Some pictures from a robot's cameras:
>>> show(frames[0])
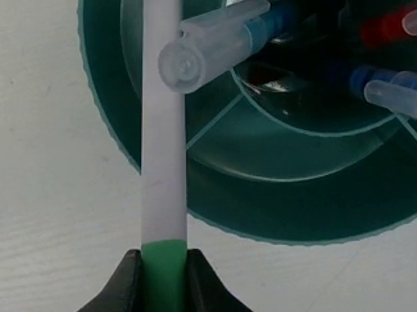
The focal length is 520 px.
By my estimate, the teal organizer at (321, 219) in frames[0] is 0.200 m from the camera.
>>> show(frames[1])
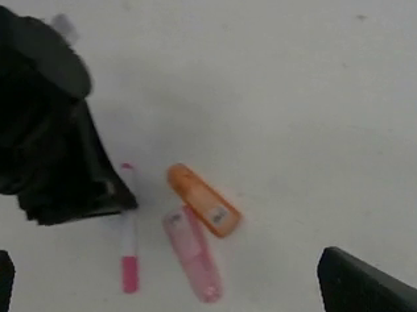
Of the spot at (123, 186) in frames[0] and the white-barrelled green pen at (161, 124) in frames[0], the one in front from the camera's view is the white-barrelled green pen at (161, 124) in frames[0].
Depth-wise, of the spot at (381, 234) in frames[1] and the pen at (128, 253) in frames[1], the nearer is the spot at (381, 234) in frames[1].
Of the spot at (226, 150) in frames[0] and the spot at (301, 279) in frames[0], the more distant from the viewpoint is the spot at (301, 279) in frames[0].
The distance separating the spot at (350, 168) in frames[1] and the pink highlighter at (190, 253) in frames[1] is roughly 0.139 m.
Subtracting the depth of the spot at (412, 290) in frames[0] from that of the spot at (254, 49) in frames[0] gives -0.160 m.
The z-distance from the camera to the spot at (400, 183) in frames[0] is 0.202 m.
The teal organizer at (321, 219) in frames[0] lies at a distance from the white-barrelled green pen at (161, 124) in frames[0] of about 0.085 m.
